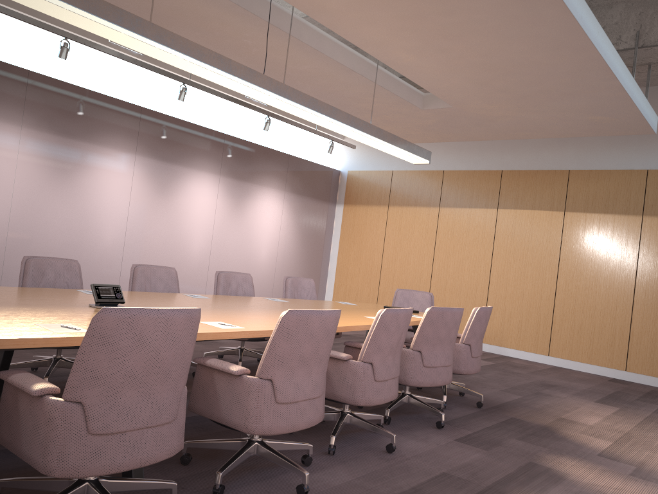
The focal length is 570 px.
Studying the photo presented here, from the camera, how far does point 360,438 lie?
3.97m

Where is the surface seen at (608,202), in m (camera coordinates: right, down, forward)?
(4.16, -0.67, 8.50)

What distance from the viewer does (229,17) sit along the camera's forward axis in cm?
472

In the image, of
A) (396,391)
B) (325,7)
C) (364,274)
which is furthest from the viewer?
(364,274)

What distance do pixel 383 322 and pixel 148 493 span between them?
5.39ft

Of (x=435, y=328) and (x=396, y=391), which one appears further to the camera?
(x=435, y=328)

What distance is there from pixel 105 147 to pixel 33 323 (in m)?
5.59

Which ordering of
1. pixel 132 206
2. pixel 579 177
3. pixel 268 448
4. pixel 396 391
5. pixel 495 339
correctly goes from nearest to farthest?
pixel 268 448
pixel 396 391
pixel 132 206
pixel 579 177
pixel 495 339

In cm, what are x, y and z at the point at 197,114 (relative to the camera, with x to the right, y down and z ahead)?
(-213, -214, 925)

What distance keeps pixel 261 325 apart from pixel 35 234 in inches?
189

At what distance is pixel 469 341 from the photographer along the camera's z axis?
5175mm

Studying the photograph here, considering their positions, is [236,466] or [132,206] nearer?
[236,466]

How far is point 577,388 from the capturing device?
22.9 feet

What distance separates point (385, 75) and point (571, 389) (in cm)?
432

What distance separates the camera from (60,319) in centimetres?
287

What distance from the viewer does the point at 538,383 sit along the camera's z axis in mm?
7065

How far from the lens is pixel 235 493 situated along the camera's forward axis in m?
2.84

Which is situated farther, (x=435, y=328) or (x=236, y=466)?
(x=435, y=328)

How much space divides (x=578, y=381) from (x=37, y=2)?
7.34m

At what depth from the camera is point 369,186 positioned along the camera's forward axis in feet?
36.8

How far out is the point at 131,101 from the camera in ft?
27.3

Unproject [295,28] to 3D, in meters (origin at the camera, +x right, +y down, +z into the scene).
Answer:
(-0.29, -1.90, 4.97)

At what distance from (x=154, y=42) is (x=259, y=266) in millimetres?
6794
